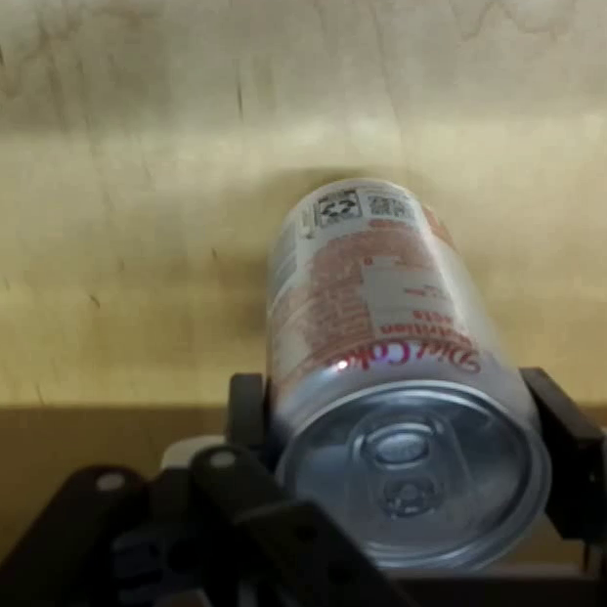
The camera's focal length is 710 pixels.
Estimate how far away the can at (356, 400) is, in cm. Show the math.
Real size ≈ 5.5 cm
Opposite edges: (272, 444), (494, 329)
Size in the image = √((494 - 272)² + (444 - 329)²) = 250 px
Distance from the camera = focal length × real size / size in the image = 710 × 5.5 / 250 = 15.6 cm
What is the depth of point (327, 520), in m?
0.10
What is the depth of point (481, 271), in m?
0.25
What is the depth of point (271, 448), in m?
0.14
